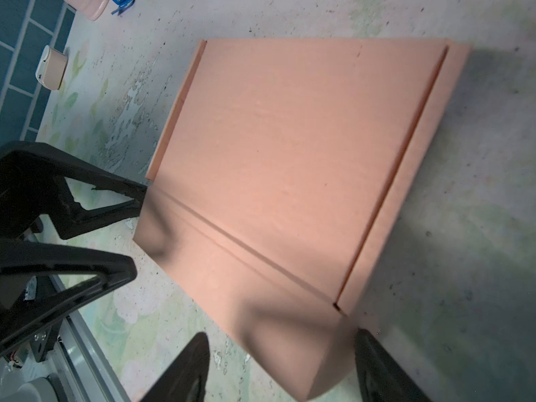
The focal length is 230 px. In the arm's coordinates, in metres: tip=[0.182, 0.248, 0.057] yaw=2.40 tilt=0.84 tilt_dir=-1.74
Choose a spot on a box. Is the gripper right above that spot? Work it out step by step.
Box: pixel (298, 132)
Where the gripper would land: (280, 340)
Offset right in the picture ≈ 0.012 m
Offset up in the picture ≈ 0.087 m
Picture right, in the arm's axes = (cos(yaw), sin(yaw)) = (cos(2.40), sin(2.40)) = (-0.737, 0.675)
Picture up, in the arm's axes = (-sin(yaw), cos(yaw)) = (-0.675, -0.737)
Move = offset right × picture right + offset up × picture up = 0.012 × (-0.737, 0.675) + 0.087 × (-0.675, -0.737) = (-0.068, -0.056) m
Target = tip + move = (0.182, 0.248) + (-0.068, -0.056) = (0.114, 0.192) m
Length of the move = √((-0.068)² + (-0.056)²) = 0.088 m
Lined up (within 0.02 m)? 0.088 ≥ 0.02, so no
